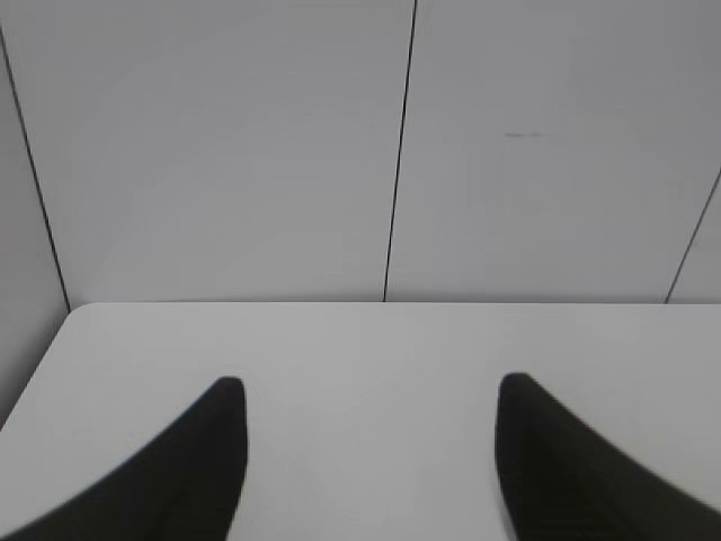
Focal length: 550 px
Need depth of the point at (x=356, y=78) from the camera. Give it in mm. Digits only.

474

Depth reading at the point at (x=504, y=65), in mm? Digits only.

479

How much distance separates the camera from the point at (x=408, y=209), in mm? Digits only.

543

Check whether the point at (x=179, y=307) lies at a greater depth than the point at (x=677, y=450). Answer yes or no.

yes

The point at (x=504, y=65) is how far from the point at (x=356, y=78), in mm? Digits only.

128

